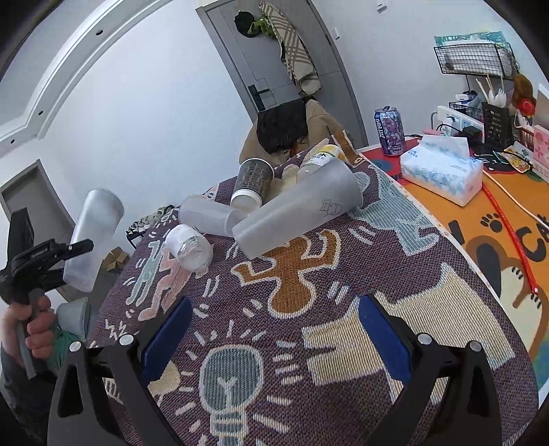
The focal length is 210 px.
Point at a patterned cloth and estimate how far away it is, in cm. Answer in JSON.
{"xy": [275, 361], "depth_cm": 18.3}
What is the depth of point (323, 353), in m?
0.172
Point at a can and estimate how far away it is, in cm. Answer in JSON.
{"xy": [387, 116], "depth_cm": 36.3}
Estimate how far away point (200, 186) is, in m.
1.855
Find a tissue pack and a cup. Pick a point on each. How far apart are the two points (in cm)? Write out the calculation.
Tissue pack: pixel (424, 172), depth: about 26.9 cm
Cup: pixel (330, 191), depth: about 27.9 cm
Offset across the image: about 17.2 cm
Depth offset = 27.9 - 26.9 = 1.0 cm
Straight-line distance = sqrt(offset across the image^2 + depth offset^2) = sqrt(17.2^2 + 1.0^2) = 17.2 cm
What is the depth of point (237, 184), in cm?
43.6
